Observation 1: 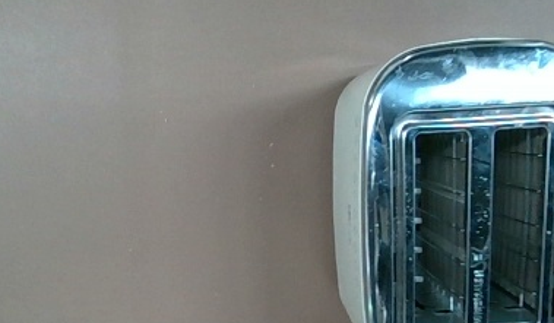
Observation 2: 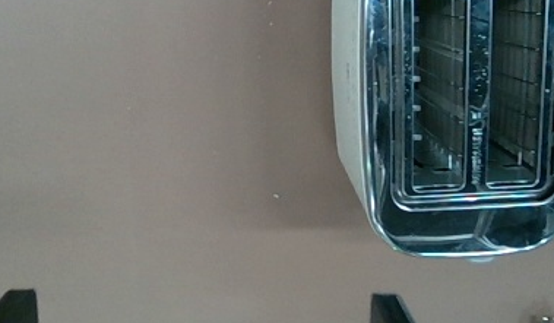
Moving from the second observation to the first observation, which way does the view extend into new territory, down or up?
up
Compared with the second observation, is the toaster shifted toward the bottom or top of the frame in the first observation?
bottom
